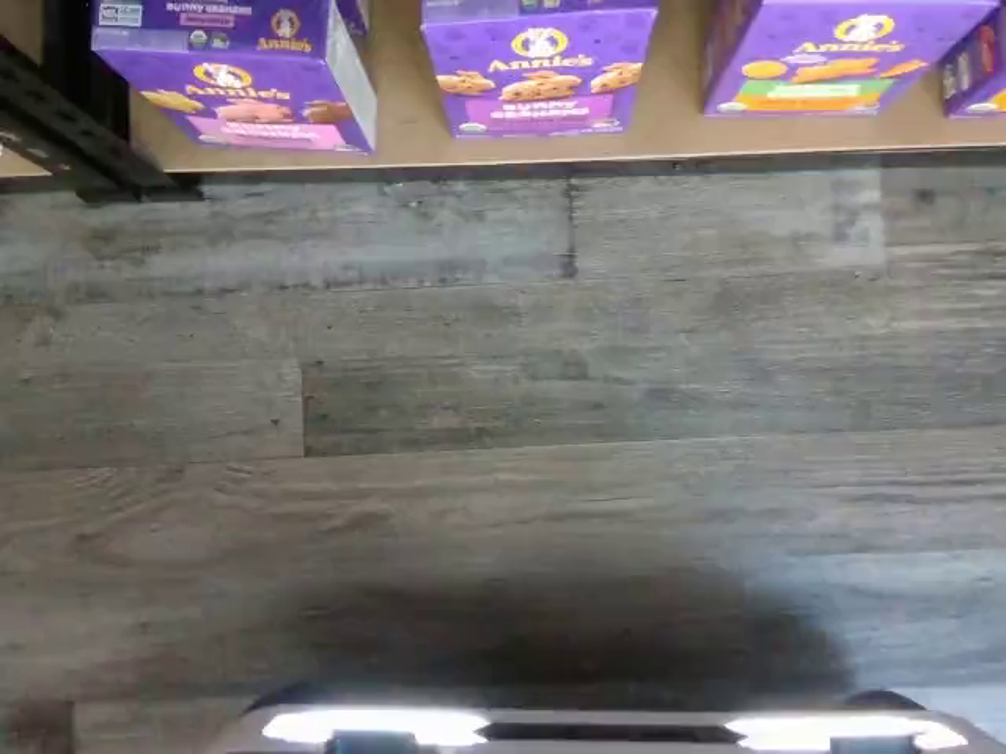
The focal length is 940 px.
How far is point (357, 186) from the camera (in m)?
0.828
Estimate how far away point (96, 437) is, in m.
0.816
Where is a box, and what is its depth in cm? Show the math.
Location: (522, 66)
Endpoints: (434, 68), (642, 68)
Size in pixels = 642 - 434 = 208 px
True size ≈ 13.7 cm
Depth = focal length * true size / size in pixels = 940 * 13.7 / 208 = 61.9 cm
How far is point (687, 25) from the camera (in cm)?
76.0
